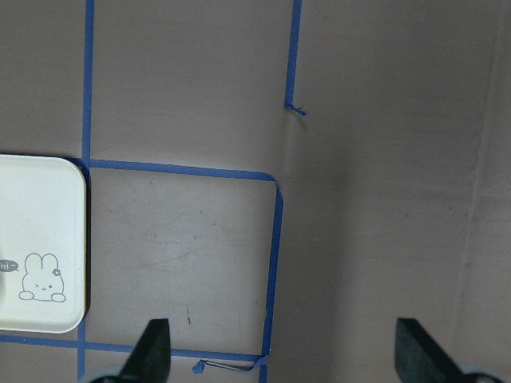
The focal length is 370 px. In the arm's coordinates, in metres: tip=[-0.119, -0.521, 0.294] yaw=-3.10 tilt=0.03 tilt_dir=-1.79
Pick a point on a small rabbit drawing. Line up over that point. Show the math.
Small rabbit drawing: at (43, 283)
Going straight down, the gripper lands at: (267, 219)
Offset right in the picture ≈ -0.286 m
Offset up in the picture ≈ -0.076 m
Picture right, in the arm's axes = (cos(yaw), sin(yaw)) = (cos(-3.10), sin(-3.10)) = (-0.999, -0.042)
Picture up, in the arm's axes = (-sin(yaw), cos(yaw)) = (0.042, -0.999)
Move = offset right · picture right + offset up · picture up = -0.286 · (-0.999, -0.042) + (-0.076) · (0.042, -0.999) = (0.283, 0.088) m
Target = tip + move = (-0.119, -0.521) + (0.283, 0.088) = (0.164, -0.433) m
Distance to move = √(0.283² + 0.088²) = 0.296 m
Already lined up (within 0.02 m)? 0.296 ≥ 0.02, so no
